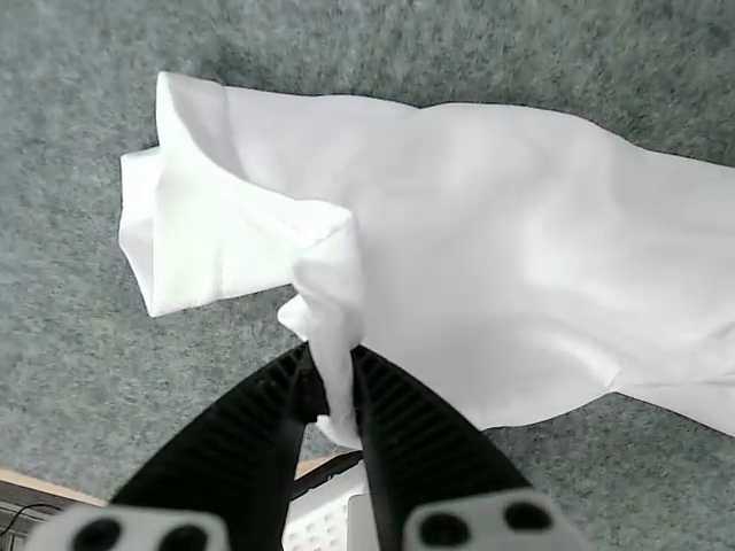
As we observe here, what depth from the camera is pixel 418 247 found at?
0.613 ft

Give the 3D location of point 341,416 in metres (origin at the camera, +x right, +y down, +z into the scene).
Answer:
(-0.003, 0.035, 0.126)

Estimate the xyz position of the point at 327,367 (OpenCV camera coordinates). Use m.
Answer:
(-0.006, 0.024, 0.126)

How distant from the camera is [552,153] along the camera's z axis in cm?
17.3

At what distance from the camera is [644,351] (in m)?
0.199

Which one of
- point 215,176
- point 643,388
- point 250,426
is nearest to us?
point 250,426

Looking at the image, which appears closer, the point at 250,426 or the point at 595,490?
the point at 250,426

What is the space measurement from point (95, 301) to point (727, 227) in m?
0.237

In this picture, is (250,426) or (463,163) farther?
(463,163)

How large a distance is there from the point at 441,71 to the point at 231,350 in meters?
0.137

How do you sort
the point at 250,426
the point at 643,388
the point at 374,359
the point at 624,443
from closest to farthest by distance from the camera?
the point at 250,426 → the point at 374,359 → the point at 643,388 → the point at 624,443

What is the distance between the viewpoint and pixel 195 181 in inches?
6.67

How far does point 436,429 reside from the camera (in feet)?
0.326

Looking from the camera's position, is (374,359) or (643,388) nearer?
(374,359)

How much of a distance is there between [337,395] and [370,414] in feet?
0.060

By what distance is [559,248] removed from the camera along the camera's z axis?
18.5cm

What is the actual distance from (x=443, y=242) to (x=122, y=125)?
119 millimetres

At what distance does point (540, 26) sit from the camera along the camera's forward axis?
0.556ft

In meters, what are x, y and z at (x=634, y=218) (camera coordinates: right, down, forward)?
(0.097, -0.018, 0.181)

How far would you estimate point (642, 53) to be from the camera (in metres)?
0.173

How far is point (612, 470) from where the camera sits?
255mm

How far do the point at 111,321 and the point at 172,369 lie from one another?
0.105 feet

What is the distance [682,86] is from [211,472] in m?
0.189
